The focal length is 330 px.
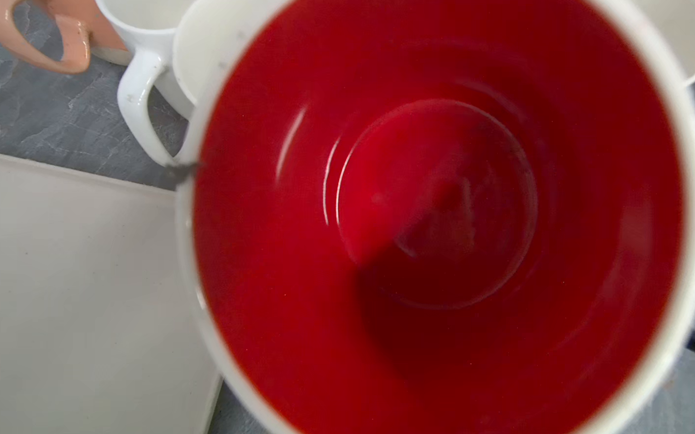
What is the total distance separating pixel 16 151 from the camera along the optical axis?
0.274m

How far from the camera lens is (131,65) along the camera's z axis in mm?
192

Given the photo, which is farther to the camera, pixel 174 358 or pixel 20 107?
pixel 20 107

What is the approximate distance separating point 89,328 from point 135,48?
0.534 feet

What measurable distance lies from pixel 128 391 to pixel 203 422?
0.165 ft

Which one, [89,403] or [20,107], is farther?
[20,107]

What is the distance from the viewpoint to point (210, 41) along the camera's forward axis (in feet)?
0.562

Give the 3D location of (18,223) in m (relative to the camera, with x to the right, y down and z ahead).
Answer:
(-0.221, 0.003, 0.256)

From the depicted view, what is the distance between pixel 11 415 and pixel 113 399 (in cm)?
5.7

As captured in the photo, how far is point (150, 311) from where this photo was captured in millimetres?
231

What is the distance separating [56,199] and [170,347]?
132 mm

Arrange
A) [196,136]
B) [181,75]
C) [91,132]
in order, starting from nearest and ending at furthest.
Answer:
[196,136] → [181,75] → [91,132]

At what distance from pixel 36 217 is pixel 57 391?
0.110 m

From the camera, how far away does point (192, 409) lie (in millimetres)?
212

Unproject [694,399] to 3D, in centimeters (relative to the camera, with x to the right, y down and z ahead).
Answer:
(21.8, 10.7, 18.1)

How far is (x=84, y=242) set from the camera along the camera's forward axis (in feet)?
0.813

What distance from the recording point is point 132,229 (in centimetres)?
24.7

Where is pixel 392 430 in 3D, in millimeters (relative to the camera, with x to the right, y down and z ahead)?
(10, 40, 67)

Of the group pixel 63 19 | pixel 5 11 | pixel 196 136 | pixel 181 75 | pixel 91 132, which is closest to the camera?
pixel 196 136

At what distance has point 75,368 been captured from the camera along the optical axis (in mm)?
226

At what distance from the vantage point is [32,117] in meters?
0.282

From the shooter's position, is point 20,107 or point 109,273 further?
point 20,107

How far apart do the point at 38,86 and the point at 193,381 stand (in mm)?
250
